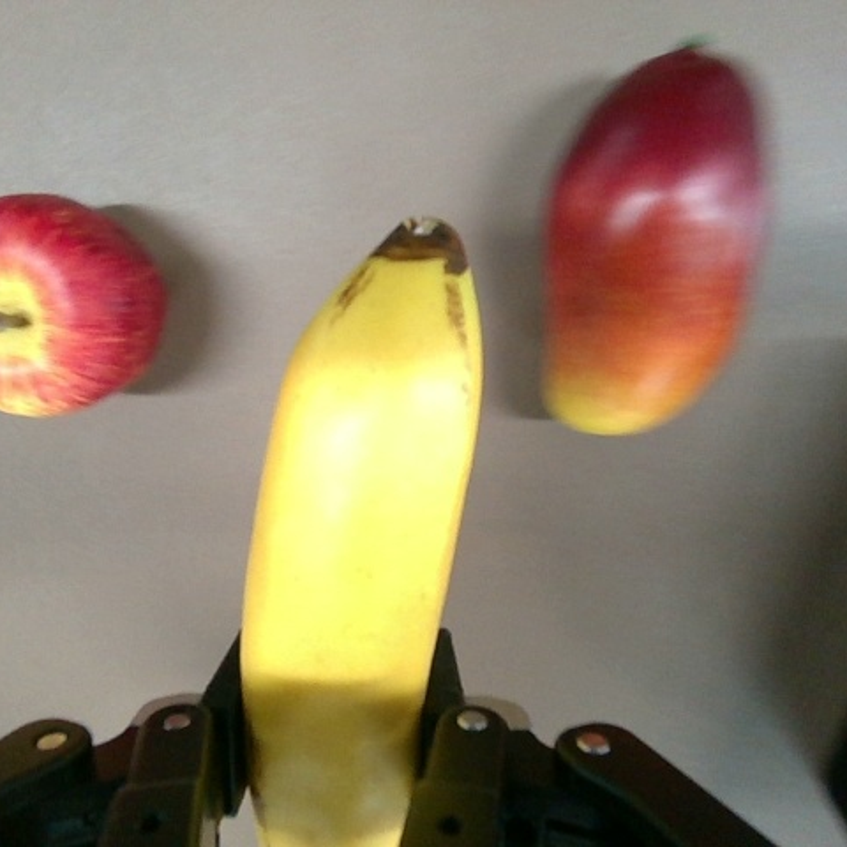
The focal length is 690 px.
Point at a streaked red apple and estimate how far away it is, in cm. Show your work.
Pixel: (39, 299)
Endpoints: (40, 194), (40, 415)
Size in the image = 415 - 194 = 221 px
Physical size: about 6.9 cm
Distance = focal length * physical size / size in the image = 690 * 6.9 / 221 = 21.5 cm
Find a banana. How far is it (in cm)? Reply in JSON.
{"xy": [373, 433], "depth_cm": 10.5}
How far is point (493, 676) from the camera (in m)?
0.31
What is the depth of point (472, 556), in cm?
29.4
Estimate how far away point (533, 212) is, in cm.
25.2
